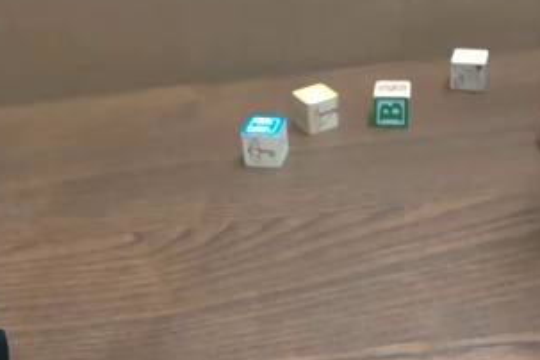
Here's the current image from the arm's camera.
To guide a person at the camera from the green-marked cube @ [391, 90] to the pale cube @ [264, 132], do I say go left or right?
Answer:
left
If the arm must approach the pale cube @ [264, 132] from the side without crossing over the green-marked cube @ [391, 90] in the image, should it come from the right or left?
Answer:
left
